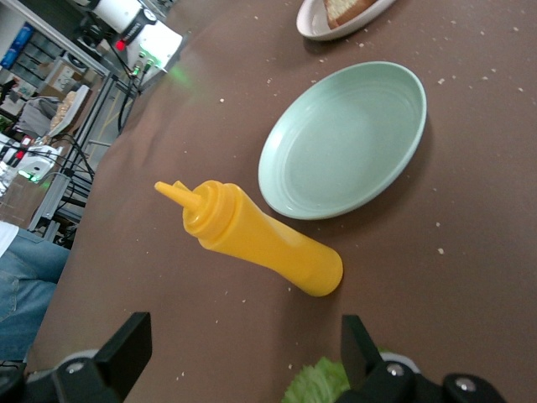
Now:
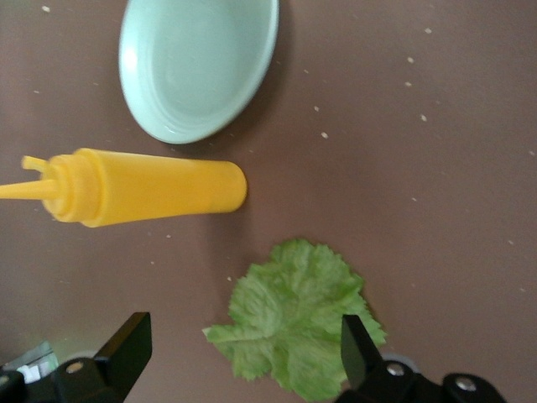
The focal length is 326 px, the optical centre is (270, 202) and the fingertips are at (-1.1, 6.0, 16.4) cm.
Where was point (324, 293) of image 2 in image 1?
out of view
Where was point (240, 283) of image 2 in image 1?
[305, 371]
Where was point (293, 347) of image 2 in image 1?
out of view
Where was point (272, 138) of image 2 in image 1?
[382, 239]
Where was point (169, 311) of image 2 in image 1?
[211, 378]
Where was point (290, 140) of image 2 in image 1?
[401, 246]
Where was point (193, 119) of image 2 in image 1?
[309, 203]
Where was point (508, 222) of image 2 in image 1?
out of view
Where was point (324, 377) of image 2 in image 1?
out of view
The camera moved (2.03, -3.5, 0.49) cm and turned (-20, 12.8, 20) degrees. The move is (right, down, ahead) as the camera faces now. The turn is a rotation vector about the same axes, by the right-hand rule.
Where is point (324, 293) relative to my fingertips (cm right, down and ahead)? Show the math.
Same point in image 1: out of view, so can't triangulate
Depth ≈ 24.8 cm
Right of the camera = (x - centre x) * depth / focal length = (324 - 270) * 24.8 / 326 = 4.1 cm
Down from the camera = (y - centre y) * depth / focal length = (293 - 202) * 24.8 / 326 = 6.9 cm
Offset = (right, down, depth) - fingertips = (4.1, 6.9, 24.8) - (-1.1, 6.0, 16.4) = (5.2, 0.9, 8.4) cm
Is that point where the fingertips would close? no
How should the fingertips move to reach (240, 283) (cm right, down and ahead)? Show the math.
Same point in image 1: (305, 371)
Lens distortion: small
Without the rotation = (305, 371) rotated by (20, -12.8, -20) degrees = (264, 238)
Disparity in y = 238 - 283 = -45 px
Pixels from centre = 238 - 202 = 36 px
Depth = (focal length * move down - pixels from centre * move ahead) / disparity = (326 * (-3.5) - 36 * 0.49) / (-45) = (-1141 - 17.64) / (-45) = -1158.64 / (-45) = 25.7 cm
Right of the camera = (x - centre x) * depth / focal length = (240 - 270) * 25.7 / 326 = -2.4 cm
Down from the camera = (y - centre y) * depth / focal length = (283 - 202) * 25.7 / 326 = 6.4 cm
Offset = (right, down, depth) - fingertips = (-2.4, 6.4, 25.7) - (-1.1, 6.0, 16.4) = (-1.3, 0.4, 9.3) cm
Is that point where the fingertips would close? no
